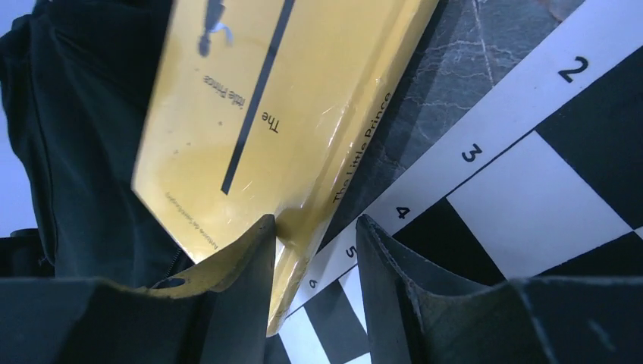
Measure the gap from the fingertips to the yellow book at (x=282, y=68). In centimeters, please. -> 6.9 centimeters.
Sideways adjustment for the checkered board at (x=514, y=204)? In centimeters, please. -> Right 6.6 centimeters.
